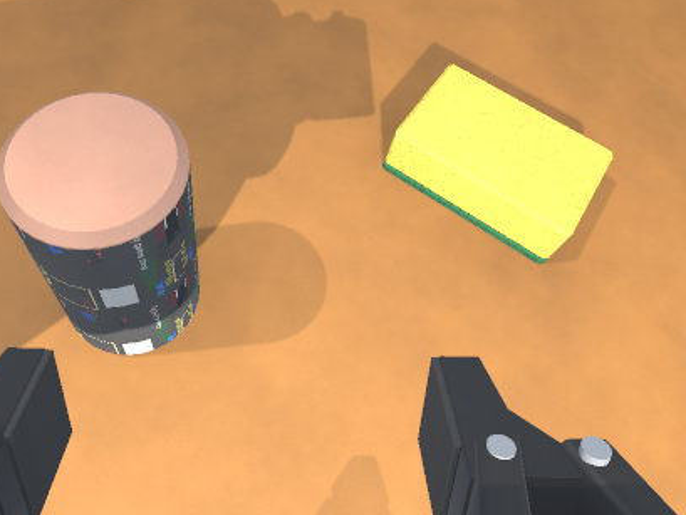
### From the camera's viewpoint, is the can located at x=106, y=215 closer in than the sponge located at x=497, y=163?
yes

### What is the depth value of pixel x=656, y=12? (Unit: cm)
47.8 cm

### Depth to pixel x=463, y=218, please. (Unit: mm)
368 mm

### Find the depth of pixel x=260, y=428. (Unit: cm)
29.8 cm

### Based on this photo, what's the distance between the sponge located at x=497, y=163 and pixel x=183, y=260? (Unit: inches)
7.2 in

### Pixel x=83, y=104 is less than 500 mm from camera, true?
yes

